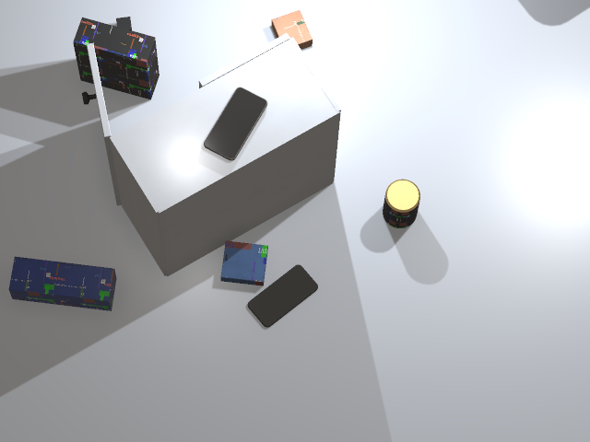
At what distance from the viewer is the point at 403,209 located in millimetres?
4339

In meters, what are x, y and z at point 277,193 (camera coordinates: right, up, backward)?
(-0.035, 0.057, -4.326)

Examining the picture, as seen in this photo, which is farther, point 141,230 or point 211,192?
point 141,230

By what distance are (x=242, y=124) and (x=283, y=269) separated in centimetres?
44.5

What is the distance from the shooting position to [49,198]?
4.451 metres

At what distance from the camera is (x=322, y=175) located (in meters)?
4.384

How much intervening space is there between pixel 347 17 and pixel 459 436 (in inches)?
38.33

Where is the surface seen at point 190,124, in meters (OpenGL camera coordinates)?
(-0.205, 0.189, -4.086)

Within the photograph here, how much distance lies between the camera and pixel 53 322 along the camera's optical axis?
14.297 feet

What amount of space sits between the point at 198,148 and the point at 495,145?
2.502 ft

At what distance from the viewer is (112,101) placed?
452.8 cm

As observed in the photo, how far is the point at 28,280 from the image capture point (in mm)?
4316

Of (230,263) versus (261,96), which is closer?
(261,96)

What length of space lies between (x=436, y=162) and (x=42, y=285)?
887 mm

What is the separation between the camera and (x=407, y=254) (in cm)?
442.2

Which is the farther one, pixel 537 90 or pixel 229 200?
pixel 537 90

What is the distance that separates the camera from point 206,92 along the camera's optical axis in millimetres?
4110
